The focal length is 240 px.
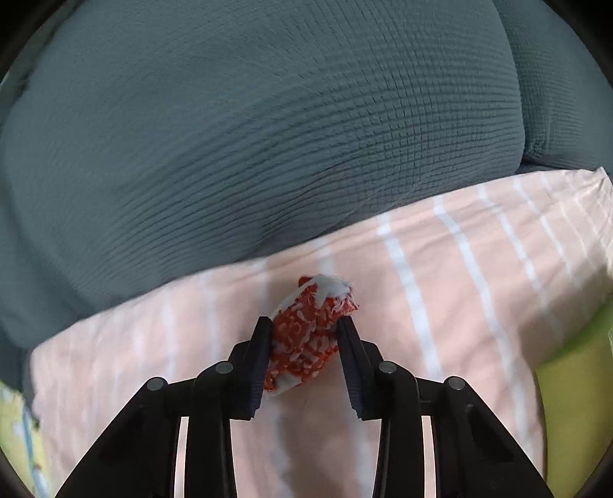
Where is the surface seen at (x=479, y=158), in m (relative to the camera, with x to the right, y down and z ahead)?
(0.163, -0.096, 0.159)

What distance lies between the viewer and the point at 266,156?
13.5 centimetres

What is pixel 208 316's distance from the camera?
189 mm

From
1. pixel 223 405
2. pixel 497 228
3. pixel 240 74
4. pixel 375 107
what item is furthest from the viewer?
pixel 497 228

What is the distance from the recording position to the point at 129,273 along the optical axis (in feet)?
0.655

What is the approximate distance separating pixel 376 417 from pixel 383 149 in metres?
0.154

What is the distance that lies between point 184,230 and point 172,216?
1.5cm

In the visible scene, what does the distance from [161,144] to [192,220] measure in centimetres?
6.3

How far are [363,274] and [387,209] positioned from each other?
60mm

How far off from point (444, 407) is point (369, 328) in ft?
0.290

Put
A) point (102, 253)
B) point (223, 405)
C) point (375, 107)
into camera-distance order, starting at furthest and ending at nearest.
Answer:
point (102, 253) → point (375, 107) → point (223, 405)

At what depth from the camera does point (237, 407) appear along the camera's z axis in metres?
0.065

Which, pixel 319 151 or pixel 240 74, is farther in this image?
pixel 319 151

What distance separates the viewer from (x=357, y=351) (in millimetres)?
87

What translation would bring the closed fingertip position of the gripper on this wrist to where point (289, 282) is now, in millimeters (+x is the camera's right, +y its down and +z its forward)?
(-13, -20, 52)

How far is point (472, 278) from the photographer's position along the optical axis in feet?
0.448

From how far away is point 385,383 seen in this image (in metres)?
0.071

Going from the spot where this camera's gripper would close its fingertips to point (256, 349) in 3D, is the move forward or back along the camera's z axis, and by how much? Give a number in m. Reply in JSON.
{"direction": "back", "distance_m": 0.037}

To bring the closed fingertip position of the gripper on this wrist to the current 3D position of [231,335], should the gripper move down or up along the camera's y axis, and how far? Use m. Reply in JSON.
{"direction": "down", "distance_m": 0.022}

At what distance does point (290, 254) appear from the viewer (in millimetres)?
191

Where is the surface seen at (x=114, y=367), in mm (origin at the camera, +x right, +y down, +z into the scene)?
(-228, 127, 193)

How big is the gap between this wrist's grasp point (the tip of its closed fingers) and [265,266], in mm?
78

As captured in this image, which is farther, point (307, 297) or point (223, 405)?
point (307, 297)

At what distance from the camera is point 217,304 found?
0.192 m

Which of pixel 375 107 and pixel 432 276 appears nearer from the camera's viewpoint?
pixel 375 107

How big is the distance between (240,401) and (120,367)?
0.782ft

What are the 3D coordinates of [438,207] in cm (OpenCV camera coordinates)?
(11.3, -4.5, 17.2)
